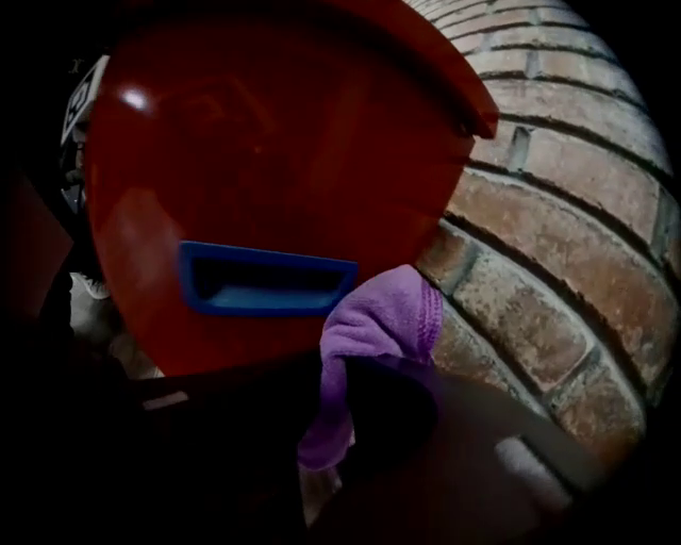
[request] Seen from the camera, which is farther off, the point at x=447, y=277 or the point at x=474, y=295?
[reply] the point at x=447, y=277
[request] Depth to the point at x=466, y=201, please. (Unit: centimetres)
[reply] around 10.8 centimetres
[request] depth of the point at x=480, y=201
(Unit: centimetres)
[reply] around 9.7 centimetres
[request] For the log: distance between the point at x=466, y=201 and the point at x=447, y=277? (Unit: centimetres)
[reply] around 6.8 centimetres
